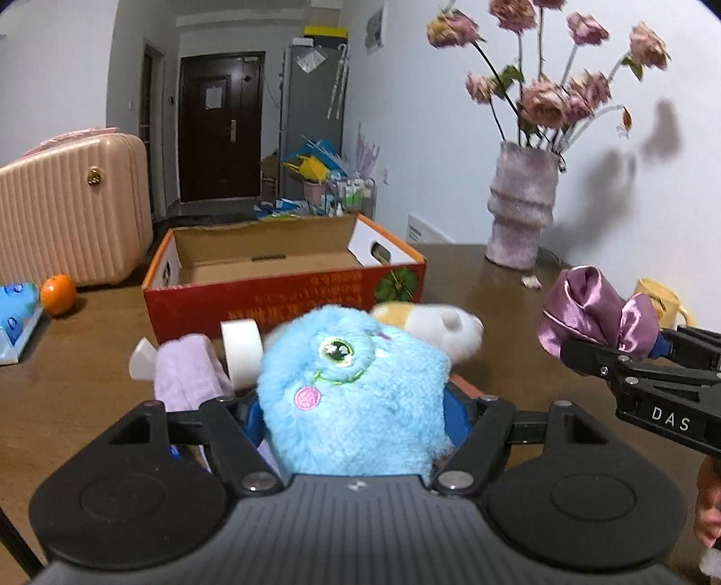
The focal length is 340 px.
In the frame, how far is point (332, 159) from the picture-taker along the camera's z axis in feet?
7.40

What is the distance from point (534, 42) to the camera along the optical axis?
637 millimetres

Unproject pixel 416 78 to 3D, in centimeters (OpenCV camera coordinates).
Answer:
(28.2, -108.6, 136.6)

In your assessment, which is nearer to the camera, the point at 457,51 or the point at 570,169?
the point at 570,169

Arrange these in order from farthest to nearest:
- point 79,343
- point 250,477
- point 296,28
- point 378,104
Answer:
point 296,28
point 378,104
point 79,343
point 250,477

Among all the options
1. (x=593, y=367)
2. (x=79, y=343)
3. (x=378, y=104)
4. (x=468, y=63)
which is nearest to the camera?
(x=593, y=367)

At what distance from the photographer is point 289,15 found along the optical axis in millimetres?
3141

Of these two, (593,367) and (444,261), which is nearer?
(593,367)

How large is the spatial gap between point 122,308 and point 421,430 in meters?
0.45

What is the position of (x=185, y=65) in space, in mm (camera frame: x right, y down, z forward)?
(-2338, -3197, 3279)

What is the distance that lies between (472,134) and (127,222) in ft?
3.58

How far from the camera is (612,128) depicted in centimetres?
49.8

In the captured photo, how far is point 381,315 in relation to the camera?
1.027 ft

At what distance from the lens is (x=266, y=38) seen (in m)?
3.40

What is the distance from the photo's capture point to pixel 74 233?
0.37 m

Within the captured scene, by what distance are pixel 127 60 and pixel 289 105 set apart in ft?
5.31

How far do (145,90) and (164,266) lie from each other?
3786 millimetres

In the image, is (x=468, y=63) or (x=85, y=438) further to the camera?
(x=468, y=63)

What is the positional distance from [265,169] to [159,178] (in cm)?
144.7

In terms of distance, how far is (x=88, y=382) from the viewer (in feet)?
0.85

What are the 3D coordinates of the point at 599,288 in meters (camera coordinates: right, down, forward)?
(0.137, -0.007, 0.156)

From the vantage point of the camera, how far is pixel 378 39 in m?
1.69

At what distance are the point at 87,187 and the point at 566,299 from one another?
0.56m
